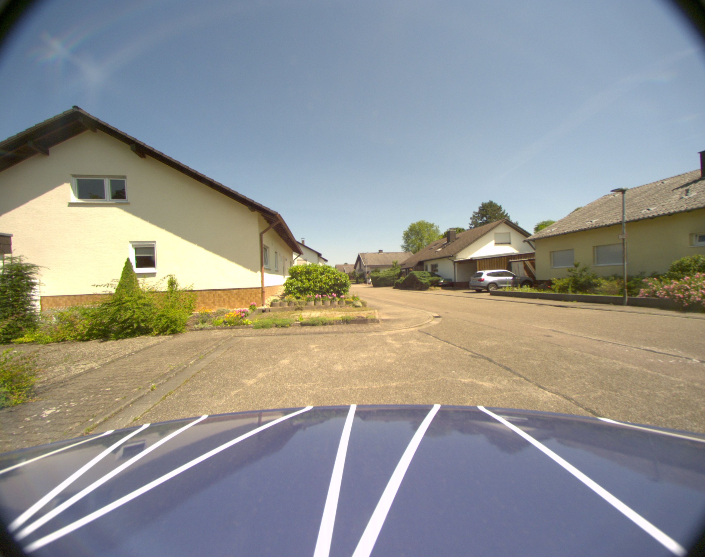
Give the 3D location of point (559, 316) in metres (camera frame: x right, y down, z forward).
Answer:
(7.97, 1.37, 9.60)

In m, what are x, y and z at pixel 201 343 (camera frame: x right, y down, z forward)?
(-4.11, 1.67, 6.68)

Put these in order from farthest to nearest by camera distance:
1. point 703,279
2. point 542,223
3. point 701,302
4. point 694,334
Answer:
point 542,223, point 703,279, point 701,302, point 694,334

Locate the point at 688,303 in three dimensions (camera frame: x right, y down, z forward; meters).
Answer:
(11.33, 0.74, 8.38)

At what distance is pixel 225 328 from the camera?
25.4ft

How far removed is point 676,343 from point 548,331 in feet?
7.75

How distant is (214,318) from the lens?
9564 millimetres

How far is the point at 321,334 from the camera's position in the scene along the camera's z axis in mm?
7533

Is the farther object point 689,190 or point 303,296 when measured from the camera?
point 689,190

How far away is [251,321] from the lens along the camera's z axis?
911cm

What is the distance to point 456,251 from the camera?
25.4 m

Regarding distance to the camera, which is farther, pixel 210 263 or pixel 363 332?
pixel 210 263

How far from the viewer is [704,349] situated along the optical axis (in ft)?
17.6

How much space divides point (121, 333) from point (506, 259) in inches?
999

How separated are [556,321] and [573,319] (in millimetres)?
1035

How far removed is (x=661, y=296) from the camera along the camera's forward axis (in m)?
9.47

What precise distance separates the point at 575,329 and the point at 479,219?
177ft

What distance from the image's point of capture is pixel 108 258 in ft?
32.4

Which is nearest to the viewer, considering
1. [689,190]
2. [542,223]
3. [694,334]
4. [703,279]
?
[694,334]

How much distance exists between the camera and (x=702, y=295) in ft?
27.0

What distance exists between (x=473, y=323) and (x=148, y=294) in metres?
11.6

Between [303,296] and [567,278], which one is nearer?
[303,296]

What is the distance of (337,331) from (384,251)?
52.2 metres
